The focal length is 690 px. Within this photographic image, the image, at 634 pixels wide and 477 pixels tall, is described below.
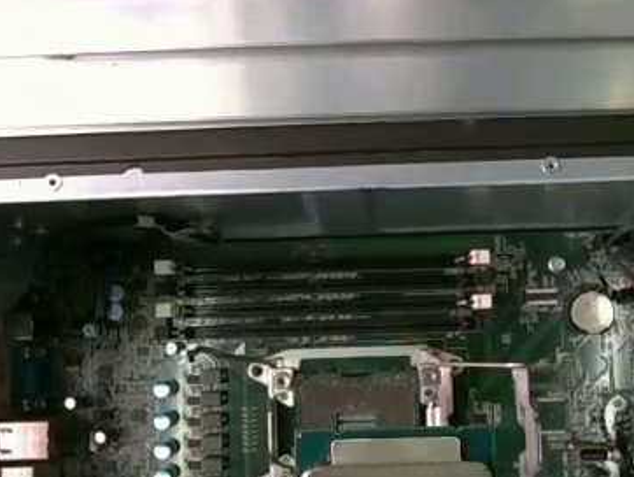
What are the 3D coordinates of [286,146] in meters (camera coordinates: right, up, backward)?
(-0.008, 0.025, -0.194)

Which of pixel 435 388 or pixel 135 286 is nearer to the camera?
pixel 435 388

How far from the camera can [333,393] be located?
1.074ft

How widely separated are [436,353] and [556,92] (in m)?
0.153

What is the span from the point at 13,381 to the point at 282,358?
0.127 meters

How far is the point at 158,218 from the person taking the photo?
1.011 ft

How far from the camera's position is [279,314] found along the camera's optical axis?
336mm

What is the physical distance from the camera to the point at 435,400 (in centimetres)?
32.0

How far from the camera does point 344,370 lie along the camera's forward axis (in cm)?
33.0

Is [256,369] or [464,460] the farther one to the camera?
[256,369]

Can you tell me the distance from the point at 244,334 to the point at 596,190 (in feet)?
0.577

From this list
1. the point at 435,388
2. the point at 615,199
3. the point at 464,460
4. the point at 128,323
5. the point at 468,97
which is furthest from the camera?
the point at 468,97

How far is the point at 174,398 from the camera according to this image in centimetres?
33.5

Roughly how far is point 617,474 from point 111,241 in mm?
265

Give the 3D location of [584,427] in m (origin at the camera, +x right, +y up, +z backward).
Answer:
(0.127, -0.090, -0.319)

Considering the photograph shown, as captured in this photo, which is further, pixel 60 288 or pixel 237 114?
pixel 237 114

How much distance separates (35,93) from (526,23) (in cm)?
26.7

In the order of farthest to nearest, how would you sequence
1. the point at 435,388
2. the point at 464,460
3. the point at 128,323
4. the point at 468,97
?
1. the point at 468,97
2. the point at 128,323
3. the point at 435,388
4. the point at 464,460

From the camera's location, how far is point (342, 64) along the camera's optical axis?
376 millimetres

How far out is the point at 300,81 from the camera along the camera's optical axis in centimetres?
37.6

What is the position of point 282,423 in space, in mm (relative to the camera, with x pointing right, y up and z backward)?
(-16, -88, -328)

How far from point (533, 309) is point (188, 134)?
20.2 centimetres

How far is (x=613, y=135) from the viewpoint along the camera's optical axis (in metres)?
0.188
